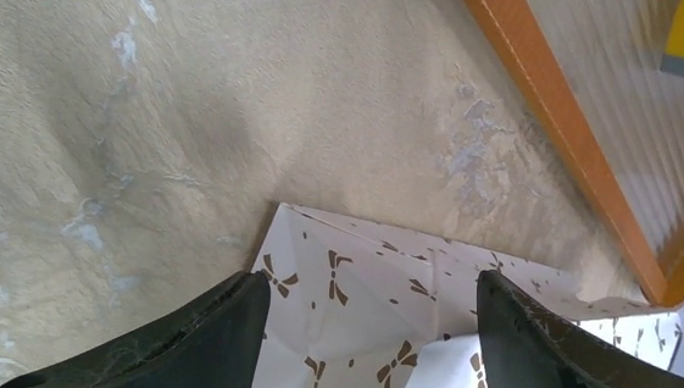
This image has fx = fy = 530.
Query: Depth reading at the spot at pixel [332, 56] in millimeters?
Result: 184
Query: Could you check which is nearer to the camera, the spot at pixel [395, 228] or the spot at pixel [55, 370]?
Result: spot at pixel [55, 370]
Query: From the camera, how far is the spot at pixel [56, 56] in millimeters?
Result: 141
